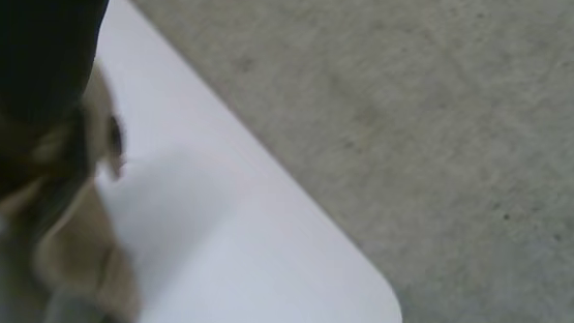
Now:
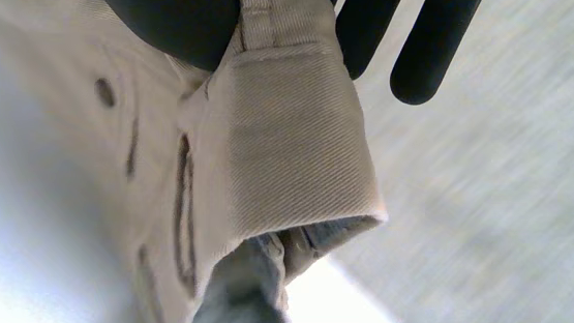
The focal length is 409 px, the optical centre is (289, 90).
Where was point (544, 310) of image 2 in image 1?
[402, 166]
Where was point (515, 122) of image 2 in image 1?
[409, 22]
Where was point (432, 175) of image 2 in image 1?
[337, 59]
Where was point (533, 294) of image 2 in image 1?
[396, 155]
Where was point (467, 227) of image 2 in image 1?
[358, 102]
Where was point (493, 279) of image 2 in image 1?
[371, 142]
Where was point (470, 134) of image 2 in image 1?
[372, 27]
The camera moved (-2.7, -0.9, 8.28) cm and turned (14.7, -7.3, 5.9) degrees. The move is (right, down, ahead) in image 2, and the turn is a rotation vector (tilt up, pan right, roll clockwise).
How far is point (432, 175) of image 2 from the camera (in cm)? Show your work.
In image 1: (337, 59)
Lens distortion: small
Corrected for the turn = (337, 59) rotated by (-14.7, 7.3, -5.9) degrees = (394, 158)
Shift in x = 394 - 432 = -38 px
Pixels from centre = 394 - 289 = 105 px
Depth = (focal length * move right - pixels from centre * move ahead) / shift = (409 * (-2.7) - 105 * 8.28) / (-38) = (-1104.3 - 869.4) / (-38) = -1973.7 / (-38) = 51.9 cm
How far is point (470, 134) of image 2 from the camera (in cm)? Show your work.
In image 1: (372, 27)
Lens distortion: small
Corrected for the turn = (372, 27) rotated by (-14.7, 7.3, -5.9) degrees = (425, 121)
Shift in x = 425 - 470 = -45 px
Pixels from centre = 425 - 289 = 136 px
Depth = (focal length * move right - pixels from centre * move ahead) / shift = (409 * (-2.7) - 136 * 8.28) / (-45) = (-1104.3 - 1126.08) / (-45) = -2230.38 / (-45) = 49.6 cm
